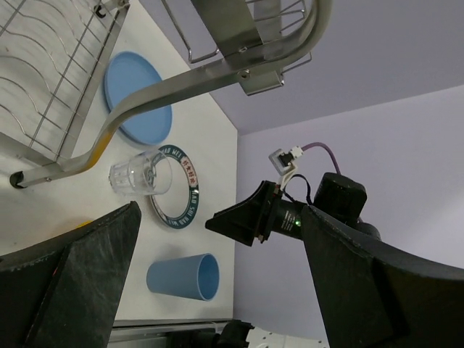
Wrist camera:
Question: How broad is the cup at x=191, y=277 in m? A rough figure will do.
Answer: 0.07 m

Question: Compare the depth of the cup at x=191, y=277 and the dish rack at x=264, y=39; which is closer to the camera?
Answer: the dish rack

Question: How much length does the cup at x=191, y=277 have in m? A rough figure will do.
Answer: 0.15 m

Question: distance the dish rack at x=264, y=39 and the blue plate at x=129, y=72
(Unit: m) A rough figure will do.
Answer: 0.50 m

